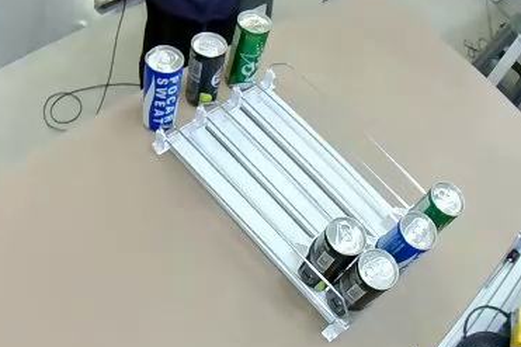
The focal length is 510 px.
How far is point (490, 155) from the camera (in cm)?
87.9
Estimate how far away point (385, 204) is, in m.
0.768
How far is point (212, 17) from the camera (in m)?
1.042
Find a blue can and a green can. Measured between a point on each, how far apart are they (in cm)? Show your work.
Blue can: at (412, 238), depth: about 58.5 cm
Green can: at (252, 30), depth: about 70.5 cm
Offset in the image plane: about 35.7 cm
Depth offset = 70.5 - 58.5 = 12.0 cm
Distance = sqrt(offset in the image plane^2 + depth offset^2) = sqrt(35.7^2 + 12.0^2) = 37.7 cm
